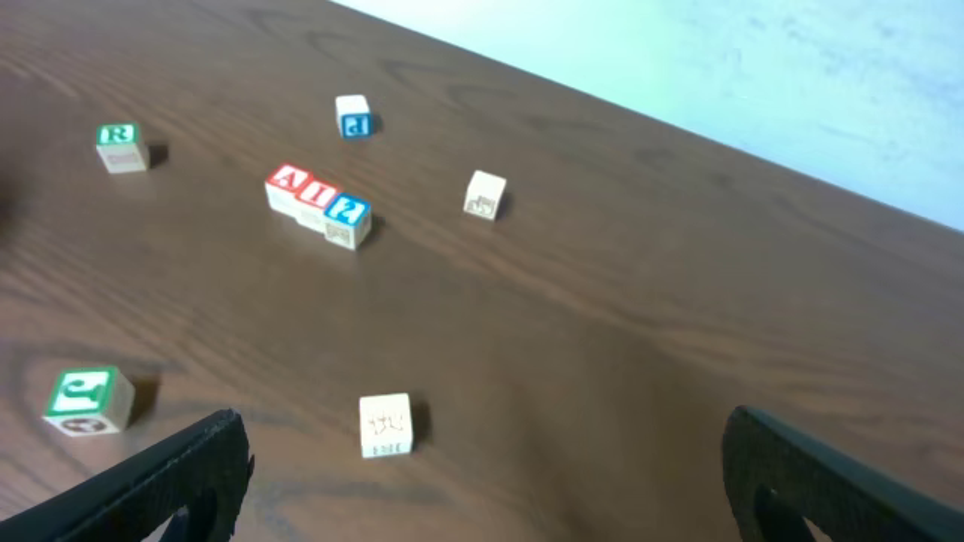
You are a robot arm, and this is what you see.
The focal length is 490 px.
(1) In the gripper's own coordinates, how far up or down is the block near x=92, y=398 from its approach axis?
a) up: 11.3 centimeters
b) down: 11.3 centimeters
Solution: b
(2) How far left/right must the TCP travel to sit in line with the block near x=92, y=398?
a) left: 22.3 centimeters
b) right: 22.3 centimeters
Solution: a
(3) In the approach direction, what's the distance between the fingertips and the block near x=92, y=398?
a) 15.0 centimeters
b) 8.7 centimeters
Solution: a
